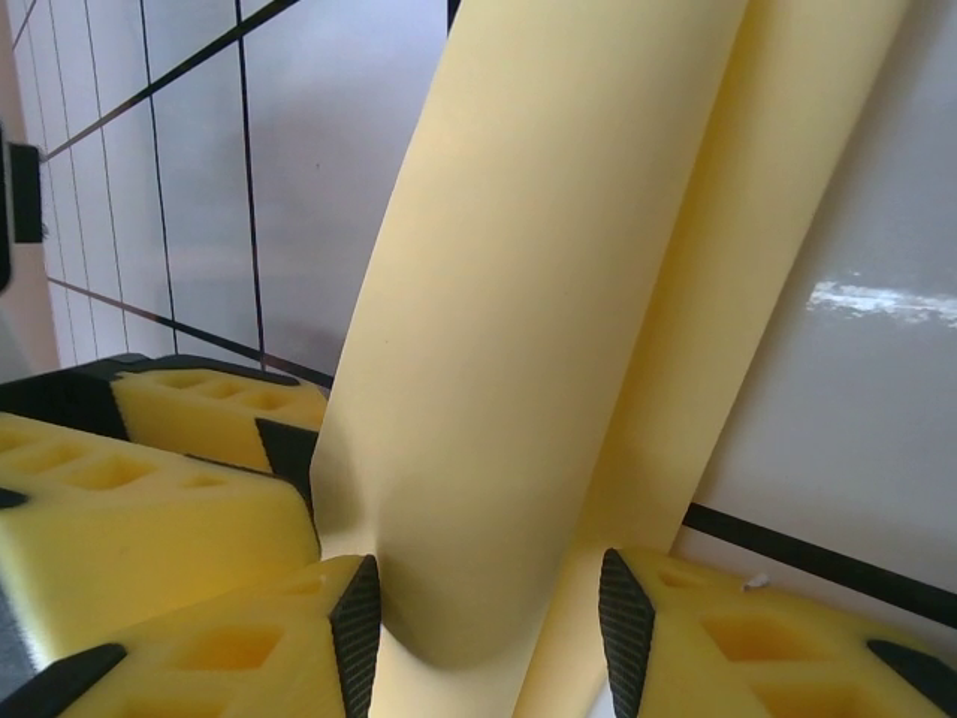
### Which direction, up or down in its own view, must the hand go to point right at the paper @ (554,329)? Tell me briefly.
Up from the camera's view.

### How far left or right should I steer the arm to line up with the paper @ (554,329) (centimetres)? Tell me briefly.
From here, 0.7 centimeters right.

